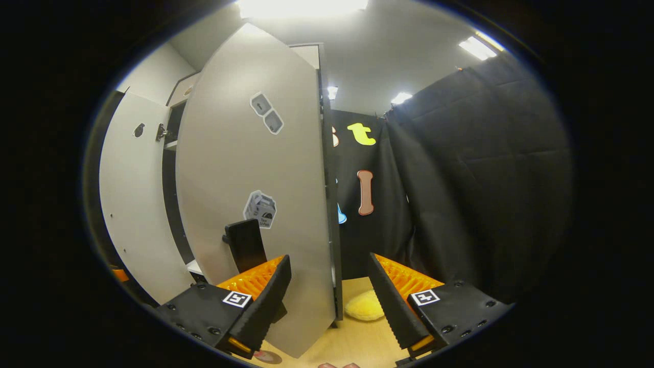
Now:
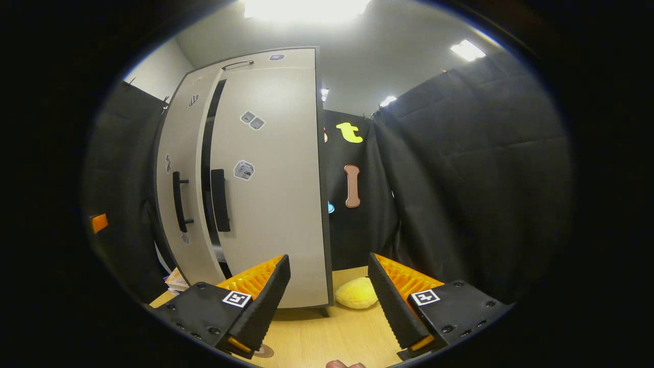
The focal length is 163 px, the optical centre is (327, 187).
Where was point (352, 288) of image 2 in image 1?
[363, 302]
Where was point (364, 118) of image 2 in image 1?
[376, 117]
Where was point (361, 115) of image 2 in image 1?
[373, 115]
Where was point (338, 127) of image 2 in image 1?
[349, 128]
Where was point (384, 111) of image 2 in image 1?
[398, 110]
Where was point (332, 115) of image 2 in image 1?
[342, 116]
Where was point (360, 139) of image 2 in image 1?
[373, 141]
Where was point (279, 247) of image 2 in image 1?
hidden
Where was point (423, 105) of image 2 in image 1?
[439, 104]
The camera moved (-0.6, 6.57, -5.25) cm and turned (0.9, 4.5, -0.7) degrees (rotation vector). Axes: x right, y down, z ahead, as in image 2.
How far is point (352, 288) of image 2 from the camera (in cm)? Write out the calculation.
In image 1: (363, 302)
Lens distortion: too large to triangulate
Depth by eye ≈ 50.7 cm
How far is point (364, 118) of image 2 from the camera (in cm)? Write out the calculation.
In image 1: (376, 117)
Lens distortion: too large to triangulate
Depth by eye ≈ 150.3 cm
